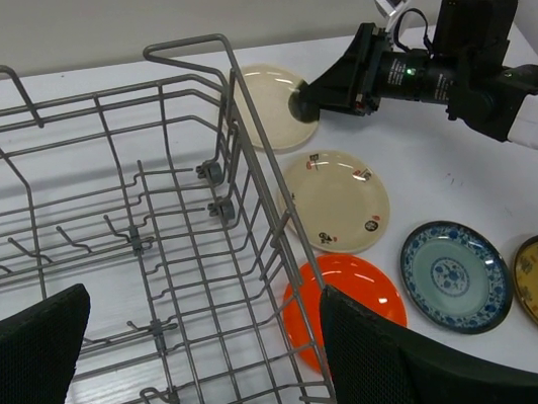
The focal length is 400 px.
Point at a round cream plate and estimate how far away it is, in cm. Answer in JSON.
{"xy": [340, 196], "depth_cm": 54.4}
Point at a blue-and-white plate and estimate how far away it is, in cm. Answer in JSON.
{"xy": [456, 277], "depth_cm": 51.6}
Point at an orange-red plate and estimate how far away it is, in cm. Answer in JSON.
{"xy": [351, 273], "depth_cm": 49.4}
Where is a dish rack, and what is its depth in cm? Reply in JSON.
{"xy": [130, 191], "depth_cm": 51.3}
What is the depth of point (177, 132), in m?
0.554
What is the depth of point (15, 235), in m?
0.474
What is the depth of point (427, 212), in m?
0.552
